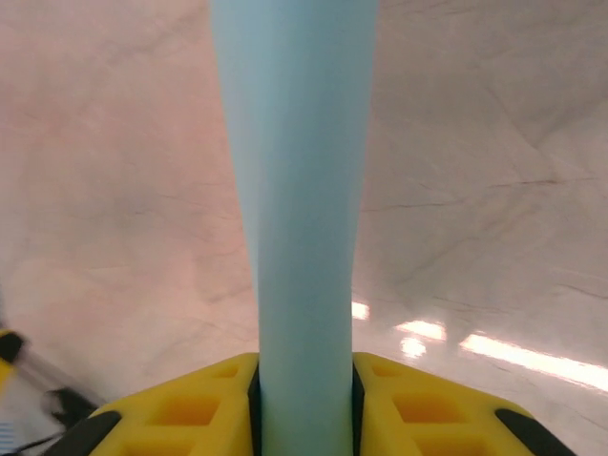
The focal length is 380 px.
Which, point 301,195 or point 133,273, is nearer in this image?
point 301,195

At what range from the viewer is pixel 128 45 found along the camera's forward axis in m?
0.272

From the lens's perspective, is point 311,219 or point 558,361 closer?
point 311,219

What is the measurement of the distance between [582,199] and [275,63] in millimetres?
147

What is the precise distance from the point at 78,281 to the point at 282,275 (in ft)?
1.294

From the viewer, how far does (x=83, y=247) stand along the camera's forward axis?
0.366 meters

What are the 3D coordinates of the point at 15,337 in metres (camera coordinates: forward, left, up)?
(0.261, 0.205, -0.078)

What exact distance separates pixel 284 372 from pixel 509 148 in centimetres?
14.3

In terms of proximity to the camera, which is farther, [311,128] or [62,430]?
[62,430]

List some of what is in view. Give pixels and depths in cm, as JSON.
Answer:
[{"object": "paper", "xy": [299, 190], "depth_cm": 6.8}]

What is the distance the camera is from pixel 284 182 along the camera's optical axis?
0.068m

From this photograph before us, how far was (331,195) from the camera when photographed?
0.225 ft

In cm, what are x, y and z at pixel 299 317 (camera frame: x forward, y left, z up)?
(7.0, 0.1, -1.7)

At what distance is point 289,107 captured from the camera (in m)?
0.066

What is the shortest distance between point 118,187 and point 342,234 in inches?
11.66

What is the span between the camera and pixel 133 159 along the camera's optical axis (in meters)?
0.297

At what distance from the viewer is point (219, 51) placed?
224 mm

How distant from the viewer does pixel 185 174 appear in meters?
0.268
